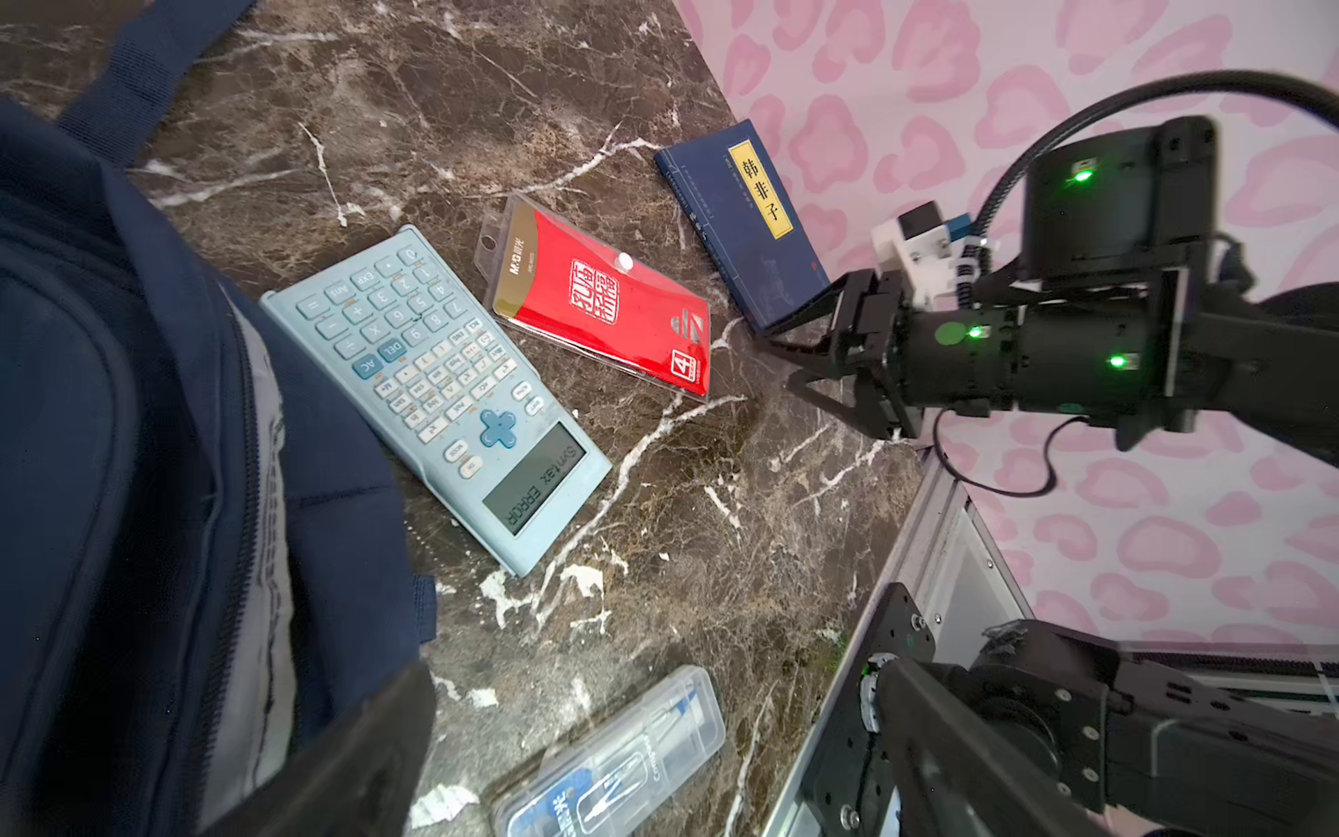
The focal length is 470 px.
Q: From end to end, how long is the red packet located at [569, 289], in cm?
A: 17.5 centimeters, roughly.
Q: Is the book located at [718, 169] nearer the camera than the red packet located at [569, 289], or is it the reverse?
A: The closer one is the red packet.
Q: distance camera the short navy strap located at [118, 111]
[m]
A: I'd estimate 0.196 meters.
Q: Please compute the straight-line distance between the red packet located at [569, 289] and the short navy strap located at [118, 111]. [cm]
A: The distance is about 20.5 centimeters.
